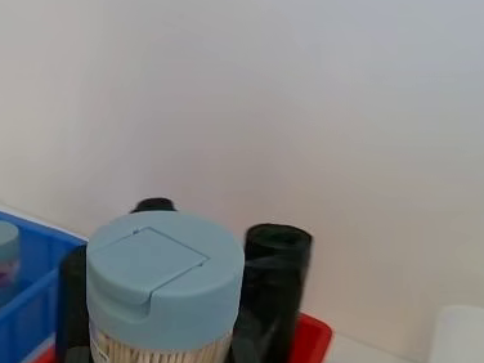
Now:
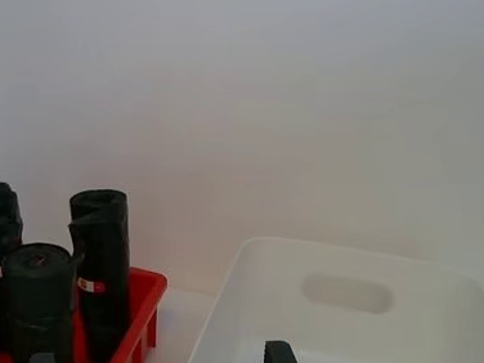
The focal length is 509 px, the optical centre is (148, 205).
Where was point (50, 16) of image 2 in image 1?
[231, 9]
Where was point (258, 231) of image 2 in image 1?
[444, 285]
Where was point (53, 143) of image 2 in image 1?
[210, 150]
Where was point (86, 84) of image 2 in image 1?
[261, 89]
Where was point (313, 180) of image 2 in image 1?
out of view
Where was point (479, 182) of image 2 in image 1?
out of view
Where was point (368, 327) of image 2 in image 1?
out of view
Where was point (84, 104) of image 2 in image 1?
[253, 112]
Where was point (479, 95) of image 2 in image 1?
out of view
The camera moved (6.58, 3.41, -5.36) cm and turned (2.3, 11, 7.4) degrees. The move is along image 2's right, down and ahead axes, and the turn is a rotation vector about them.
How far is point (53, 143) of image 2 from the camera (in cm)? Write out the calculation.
In image 1: (210, 150)
Lens distortion: small
Without the rotation = (210, 150) rotated by (-2.3, -11, -7.4) degrees = (106, 170)
Shift in x = 106 - 53 = 53 px
Pixels from centre = 106 - 148 = -42 px
Depth = (focal length * move right - pixels from centre * move ahead) / shift = (509 * 6.58 - (-42) * (-5.36)) / 53 = (3349.22 - 225.12) / 53 = 3124.1 / 53 = 58.9 cm
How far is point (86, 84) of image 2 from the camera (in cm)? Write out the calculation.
In image 1: (261, 89)
Lens distortion: small
Without the rotation = (261, 89) rotated by (-2.3, -11, -7.4) degrees = (147, 106)
Shift in x = 147 - 86 = 61 px
Pixels from centre = 147 - 148 = -1 px
Depth = (focal length * move right - pixels from centre * move ahead) / shift = (509 * 6.58 - (-1) * (-5.36)) / 61 = (3349.22 - 5.36) / 61 = 3343.86 / 61 = 54.8 cm
